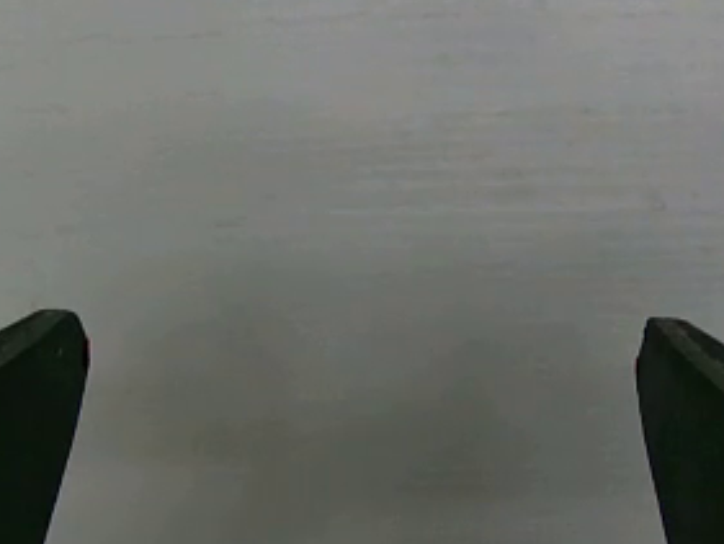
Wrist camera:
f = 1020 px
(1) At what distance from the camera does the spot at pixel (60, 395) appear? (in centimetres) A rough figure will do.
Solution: About 14 cm
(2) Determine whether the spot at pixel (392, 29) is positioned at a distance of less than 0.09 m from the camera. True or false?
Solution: False
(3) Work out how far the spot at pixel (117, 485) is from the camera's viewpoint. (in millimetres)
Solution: About 254 mm
